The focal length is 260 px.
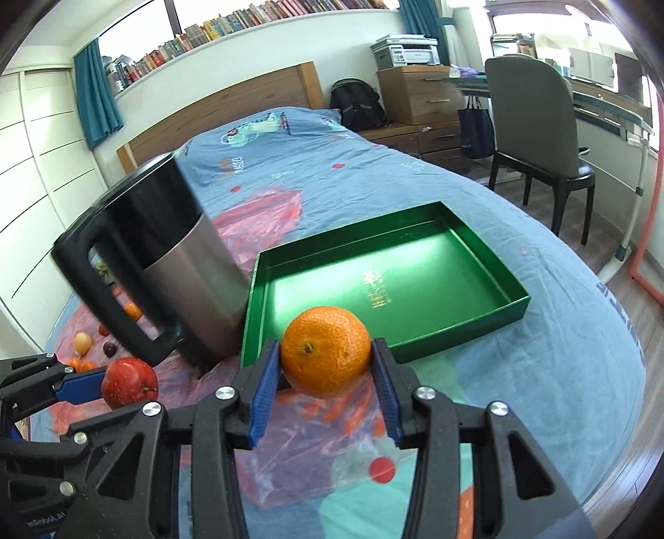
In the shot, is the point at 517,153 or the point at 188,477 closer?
the point at 188,477

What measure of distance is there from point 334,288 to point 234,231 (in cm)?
27.9

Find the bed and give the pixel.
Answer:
(581, 373)

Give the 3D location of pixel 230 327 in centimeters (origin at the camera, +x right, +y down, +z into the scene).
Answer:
(-11.0, 5.7, 28.1)

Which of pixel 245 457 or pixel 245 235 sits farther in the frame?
pixel 245 235

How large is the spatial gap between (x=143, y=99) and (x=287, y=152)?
1.361 m

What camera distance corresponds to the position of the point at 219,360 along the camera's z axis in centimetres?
27.9

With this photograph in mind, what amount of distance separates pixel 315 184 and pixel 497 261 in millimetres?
497

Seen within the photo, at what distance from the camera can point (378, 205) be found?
455mm

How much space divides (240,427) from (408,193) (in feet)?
1.605

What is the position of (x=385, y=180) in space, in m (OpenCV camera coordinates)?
(0.139, -0.221, 0.540)

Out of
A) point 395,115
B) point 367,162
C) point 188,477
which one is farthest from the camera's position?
point 395,115

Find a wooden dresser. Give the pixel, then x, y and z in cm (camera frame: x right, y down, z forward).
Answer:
[419,95], at (61.2, -117.0, 124.6)

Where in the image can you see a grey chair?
(535, 120)

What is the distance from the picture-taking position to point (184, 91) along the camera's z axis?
1223 millimetres

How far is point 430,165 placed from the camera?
0.585 metres

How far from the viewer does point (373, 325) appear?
0.876 ft

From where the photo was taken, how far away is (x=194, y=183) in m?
1.009

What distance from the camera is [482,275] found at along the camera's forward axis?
26.9cm

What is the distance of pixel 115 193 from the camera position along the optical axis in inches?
5.91

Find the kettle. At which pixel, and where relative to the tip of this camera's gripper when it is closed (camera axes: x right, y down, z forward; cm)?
[194, 265], offset (-12.9, -4.9, 10.1)

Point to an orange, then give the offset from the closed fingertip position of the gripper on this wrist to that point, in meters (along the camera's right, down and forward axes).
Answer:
(326, 350), offset (0.000, -0.006, -0.025)
